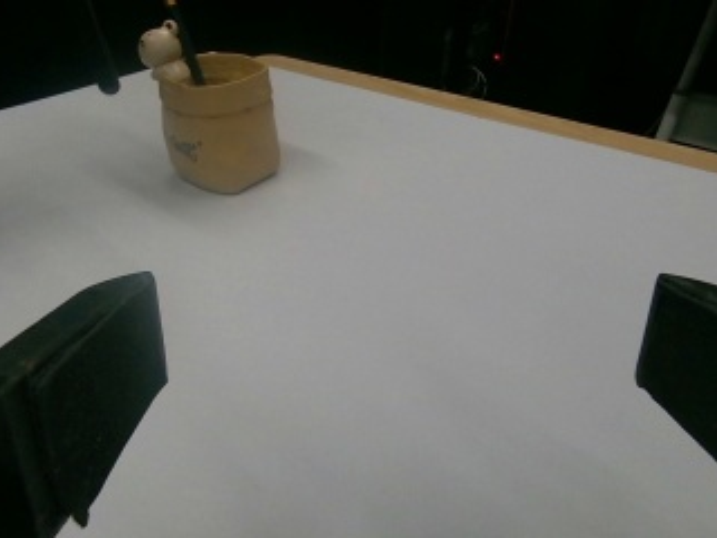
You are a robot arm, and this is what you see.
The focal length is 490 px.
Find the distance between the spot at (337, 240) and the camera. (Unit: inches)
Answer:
around 11.7 in
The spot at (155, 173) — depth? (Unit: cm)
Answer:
around 37.2 cm
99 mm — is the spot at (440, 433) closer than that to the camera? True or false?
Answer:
false
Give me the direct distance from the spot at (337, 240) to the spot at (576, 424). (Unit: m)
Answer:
around 0.164 m
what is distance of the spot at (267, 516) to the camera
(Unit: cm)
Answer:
around 16.7 cm
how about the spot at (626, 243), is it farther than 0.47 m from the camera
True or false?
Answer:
false
